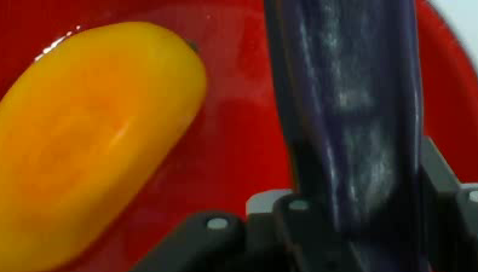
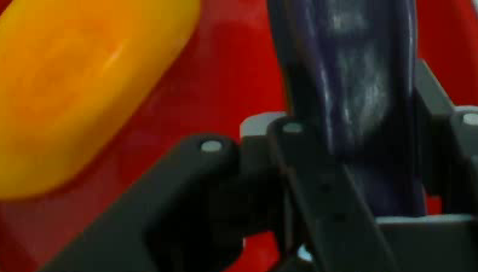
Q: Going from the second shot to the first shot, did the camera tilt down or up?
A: Up.
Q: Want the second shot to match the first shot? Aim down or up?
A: Up.
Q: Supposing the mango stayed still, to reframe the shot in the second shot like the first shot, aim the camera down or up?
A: Up.
